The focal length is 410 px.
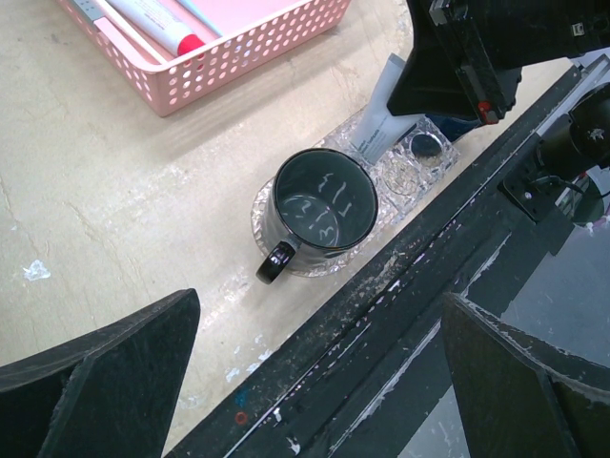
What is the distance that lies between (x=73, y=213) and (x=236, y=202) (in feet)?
0.459

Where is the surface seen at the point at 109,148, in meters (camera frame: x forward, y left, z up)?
(0.399, 0.182, 0.075)

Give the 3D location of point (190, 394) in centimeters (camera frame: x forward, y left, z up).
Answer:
(34.6, 9.4, -13.7)

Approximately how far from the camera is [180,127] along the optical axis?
425 mm

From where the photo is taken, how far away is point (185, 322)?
137 mm

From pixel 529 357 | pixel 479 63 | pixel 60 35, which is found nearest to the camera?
pixel 529 357

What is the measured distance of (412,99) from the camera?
294 millimetres

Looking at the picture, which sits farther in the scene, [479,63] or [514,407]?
[479,63]

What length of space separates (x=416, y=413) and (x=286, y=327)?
5.82 inches

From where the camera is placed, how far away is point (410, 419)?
37.5 centimetres

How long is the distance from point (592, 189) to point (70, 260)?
624mm

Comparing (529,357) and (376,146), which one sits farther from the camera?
(376,146)

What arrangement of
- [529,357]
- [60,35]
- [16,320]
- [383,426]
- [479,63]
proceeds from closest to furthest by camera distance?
[529,357] → [479,63] → [16,320] → [383,426] → [60,35]

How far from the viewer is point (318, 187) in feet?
1.302

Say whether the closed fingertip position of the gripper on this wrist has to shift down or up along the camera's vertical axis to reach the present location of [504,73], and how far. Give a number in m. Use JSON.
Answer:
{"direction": "up", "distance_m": 0.116}

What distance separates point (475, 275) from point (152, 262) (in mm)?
334

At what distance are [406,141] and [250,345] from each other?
297mm

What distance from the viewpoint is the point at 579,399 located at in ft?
0.198

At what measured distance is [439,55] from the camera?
243 millimetres

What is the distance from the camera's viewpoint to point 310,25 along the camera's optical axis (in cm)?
46.9

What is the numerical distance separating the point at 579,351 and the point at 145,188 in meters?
0.501

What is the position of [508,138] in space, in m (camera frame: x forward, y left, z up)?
(0.544, -0.280, 0.124)

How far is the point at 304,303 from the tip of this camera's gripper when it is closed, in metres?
0.252

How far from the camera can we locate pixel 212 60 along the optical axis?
392 millimetres

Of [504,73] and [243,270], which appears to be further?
[243,270]

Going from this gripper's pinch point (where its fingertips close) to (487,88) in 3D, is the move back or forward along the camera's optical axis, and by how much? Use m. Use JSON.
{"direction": "forward", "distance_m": 0.083}

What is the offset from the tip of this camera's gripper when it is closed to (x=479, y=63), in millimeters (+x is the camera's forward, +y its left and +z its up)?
(74, -93, 118)
